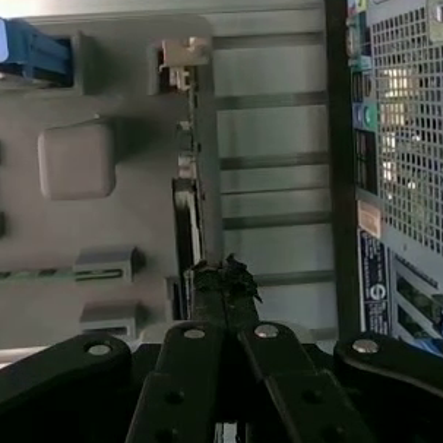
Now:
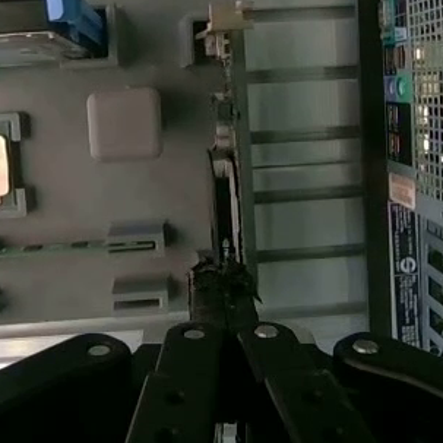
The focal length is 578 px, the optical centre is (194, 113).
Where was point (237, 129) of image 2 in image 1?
[198, 161]
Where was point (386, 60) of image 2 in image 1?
[354, 87]
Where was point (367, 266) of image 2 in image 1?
[337, 293]
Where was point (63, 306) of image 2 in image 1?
[32, 333]
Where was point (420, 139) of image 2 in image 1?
[384, 169]
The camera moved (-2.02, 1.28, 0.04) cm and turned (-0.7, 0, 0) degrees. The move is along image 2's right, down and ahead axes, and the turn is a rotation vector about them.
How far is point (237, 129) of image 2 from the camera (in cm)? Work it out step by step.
In image 1: (198, 161)
Lens distortion: small
Corrected for the turn = (198, 161) rotated by (0.7, 0, 0) degrees = (198, 154)
Shift in x = 198 − 237 = -39 px
Pixels from centre = 198 − 194 = 4 px
Depth = (focal length × move right − pixels from centre × move ahead) ÷ shift = (578 × (-2.02) − 4 × 0.04) ÷ (-39) = (-1167.56 − 0.16) ÷ (-39) = -1167.72 ÷ (-39) = 29.9 cm
